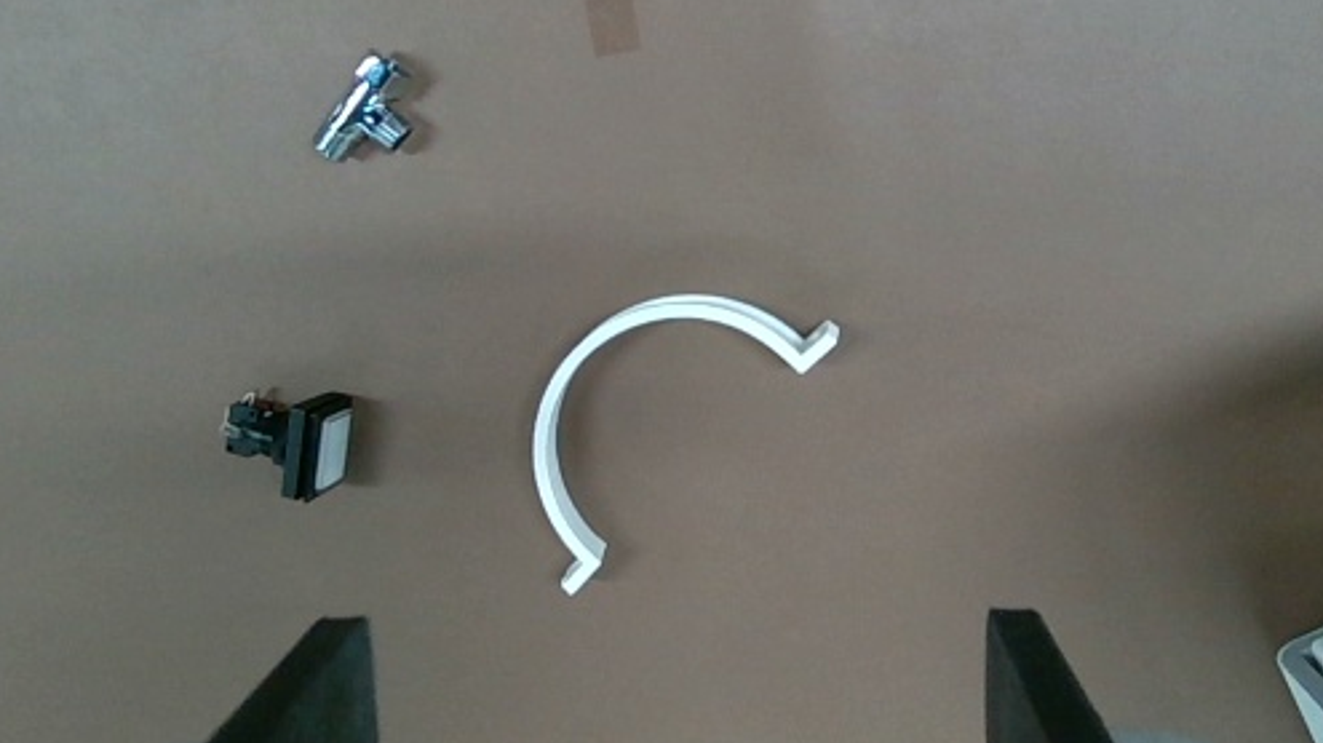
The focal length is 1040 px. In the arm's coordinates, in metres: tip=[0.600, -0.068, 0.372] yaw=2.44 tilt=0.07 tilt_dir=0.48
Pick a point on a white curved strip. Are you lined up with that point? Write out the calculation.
White curved strip: pixel (752, 322)
Where the gripper would land: (752, 248)
Gap right in the picture ≈ 0.000 m
Gap up in the picture ≈ -0.035 m
Picture right, in the arm's axes = (cos(yaw), sin(yaw)) = (cos(2.44), sin(2.44)) = (-0.764, 0.645)
Picture up, in the arm's axes = (-sin(yaw), cos(yaw)) = (-0.645, -0.764)
Move = gap right × picture right + gap up × picture up = 0.000 × (-0.764, 0.645) + (-0.035) × (-0.645, -0.764) = (0.023, 0.027) m
New position = tip + move = (0.600, -0.068) + (0.023, 0.027) = (0.623, -0.041) m
Length of the move = √(0.023² + 0.027²) = 0.035 m
Lined up (within 0.02 m)? 0.035 ≥ 0.02, so no
